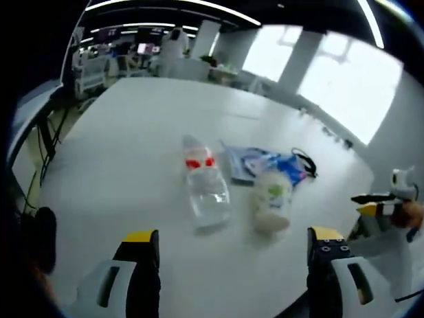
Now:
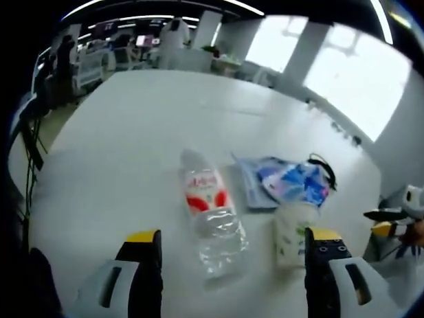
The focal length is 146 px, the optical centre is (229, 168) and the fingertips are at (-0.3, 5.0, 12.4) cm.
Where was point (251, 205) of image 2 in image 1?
[235, 177]
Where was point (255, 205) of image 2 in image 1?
[238, 177]
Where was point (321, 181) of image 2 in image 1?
[298, 167]
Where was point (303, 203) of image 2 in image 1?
[275, 173]
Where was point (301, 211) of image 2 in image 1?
[273, 178]
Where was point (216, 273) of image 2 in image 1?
[206, 222]
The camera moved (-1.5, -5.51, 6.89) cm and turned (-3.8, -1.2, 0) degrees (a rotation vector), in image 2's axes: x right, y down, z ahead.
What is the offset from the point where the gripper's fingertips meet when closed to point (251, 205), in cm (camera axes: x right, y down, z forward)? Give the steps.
Match in image 1: (235, 177)
Lens distortion: small
With the camera's turn undone = (235, 177) rotated by (3.8, 1.2, 0) degrees = (238, 167)
Shift in y = 167 − 205 = -38 px
Pixels from centre = 167 − 168 = -1 px
Depth = (focal length × move down − pixels from centre × move ahead) ÷ shift = (146 × (-5.51) − (-1) × 6.89) ÷ (-38) = (-804.46 − (-6.89)) ÷ (-38) = -797.57 ÷ (-38) = 21.0 cm
Right of the camera ≈ 3.3 cm
Down from the camera ≈ 5.5 cm
From the fingertips = (right, down, depth) − fingertips = (3.3, 5.5, 21.0) − (-0.3, 5.0, 12.4) = (3.6, 0.5, 8.6) cm
Is that point where the fingertips would close? no
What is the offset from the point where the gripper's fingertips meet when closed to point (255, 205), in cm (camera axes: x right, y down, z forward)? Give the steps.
Match in image 1: (238, 177)
Lens distortion: small
With the camera's turn undone = (238, 177) rotated by (3.8, 1.2, 0) degrees = (241, 167)
Shift in y = 167 − 205 = -38 px
Pixels from centre = 167 − 168 = -1 px
Depth = (focal length × move down − pixels from centre × move ahead) ÷ shift = (146 × (-5.51) − (-1) × 6.89) ÷ (-38) = (-804.46 − (-6.89)) ÷ (-38) = -797.57 ÷ (-38) = 21.0 cm
Right of the camera ≈ 3.8 cm
Down from the camera ≈ 5.5 cm
From the fingertips = (right, down, depth) − fingertips = (3.8, 5.5, 21.0) − (-0.3, 5.0, 12.4) = (4.1, 0.5, 8.6) cm
Is that point where the fingertips would close? no
